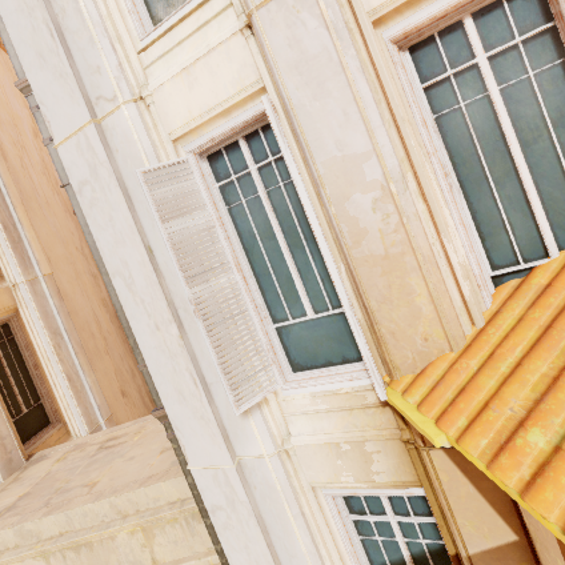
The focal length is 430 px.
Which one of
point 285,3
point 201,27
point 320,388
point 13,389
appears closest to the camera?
point 285,3

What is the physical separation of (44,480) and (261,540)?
474 centimetres

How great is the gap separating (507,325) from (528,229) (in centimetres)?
77

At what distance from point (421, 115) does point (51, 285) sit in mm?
10313

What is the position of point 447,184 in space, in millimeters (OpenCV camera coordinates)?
(1297, -779, 3223)

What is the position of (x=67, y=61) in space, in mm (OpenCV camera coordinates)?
(-2173, -2241, 4144)

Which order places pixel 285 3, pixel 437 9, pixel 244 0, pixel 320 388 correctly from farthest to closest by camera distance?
pixel 320 388
pixel 244 0
pixel 285 3
pixel 437 9

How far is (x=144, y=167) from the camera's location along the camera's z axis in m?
4.25

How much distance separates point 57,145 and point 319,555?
16.9 ft

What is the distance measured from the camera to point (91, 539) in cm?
626

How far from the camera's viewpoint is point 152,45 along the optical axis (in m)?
4.03

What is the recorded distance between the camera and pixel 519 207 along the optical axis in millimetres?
3153

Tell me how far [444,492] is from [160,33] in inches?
192

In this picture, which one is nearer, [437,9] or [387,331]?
[437,9]

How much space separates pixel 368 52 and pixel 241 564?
545cm

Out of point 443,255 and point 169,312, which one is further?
point 169,312

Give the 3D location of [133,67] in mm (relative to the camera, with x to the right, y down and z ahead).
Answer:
(-1484, -2162, 4076)

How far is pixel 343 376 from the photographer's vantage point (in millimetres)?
4270

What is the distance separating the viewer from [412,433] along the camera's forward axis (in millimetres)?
3875

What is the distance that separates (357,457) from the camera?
4.33 m

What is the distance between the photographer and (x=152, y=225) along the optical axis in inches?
175

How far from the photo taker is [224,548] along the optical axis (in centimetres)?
533

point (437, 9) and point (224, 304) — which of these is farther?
point (224, 304)
